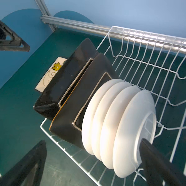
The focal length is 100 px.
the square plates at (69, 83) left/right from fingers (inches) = left 2.0
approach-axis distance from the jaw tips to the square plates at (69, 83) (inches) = 6.4
